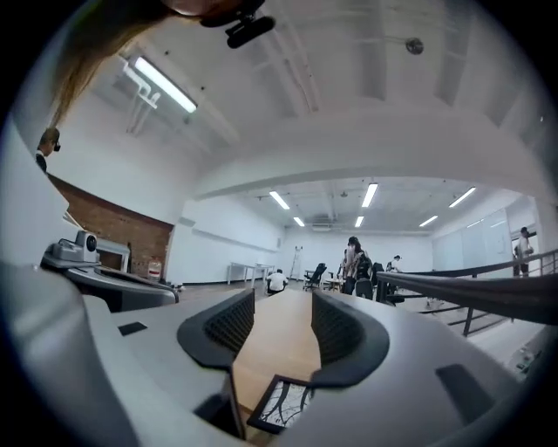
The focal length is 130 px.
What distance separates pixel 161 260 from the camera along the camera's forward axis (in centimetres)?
240.0

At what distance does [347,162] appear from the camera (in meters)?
1.52

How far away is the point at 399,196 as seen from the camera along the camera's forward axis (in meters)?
3.98

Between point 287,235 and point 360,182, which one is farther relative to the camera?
point 287,235

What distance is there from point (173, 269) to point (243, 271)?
108.07 inches

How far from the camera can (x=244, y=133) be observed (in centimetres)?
260.1

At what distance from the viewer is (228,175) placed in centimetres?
241.8

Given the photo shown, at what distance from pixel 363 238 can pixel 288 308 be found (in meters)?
6.22

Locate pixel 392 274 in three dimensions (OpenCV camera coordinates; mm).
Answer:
(873, 390, 831)

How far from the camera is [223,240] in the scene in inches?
159.37

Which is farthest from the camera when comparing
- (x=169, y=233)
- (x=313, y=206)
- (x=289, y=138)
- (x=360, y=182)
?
(x=313, y=206)

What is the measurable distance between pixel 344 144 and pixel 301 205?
431.0 cm

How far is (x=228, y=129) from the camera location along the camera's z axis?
2336mm

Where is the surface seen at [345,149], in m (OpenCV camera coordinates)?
(0.869, -1.041, 1.572)

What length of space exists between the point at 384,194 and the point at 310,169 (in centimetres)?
413.4

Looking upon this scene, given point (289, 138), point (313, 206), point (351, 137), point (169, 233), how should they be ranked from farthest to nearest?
point (313, 206), point (169, 233), point (289, 138), point (351, 137)

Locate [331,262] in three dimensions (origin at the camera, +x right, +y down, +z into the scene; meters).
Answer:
(2.335, 1.753, 5.931)

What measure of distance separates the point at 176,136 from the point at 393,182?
6.37 meters

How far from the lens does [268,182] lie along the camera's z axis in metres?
2.09

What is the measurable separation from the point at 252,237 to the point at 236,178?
327.6 centimetres

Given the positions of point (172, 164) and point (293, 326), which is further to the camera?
point (172, 164)

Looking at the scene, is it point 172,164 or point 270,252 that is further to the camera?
point 270,252

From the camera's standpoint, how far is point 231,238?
425.9 cm
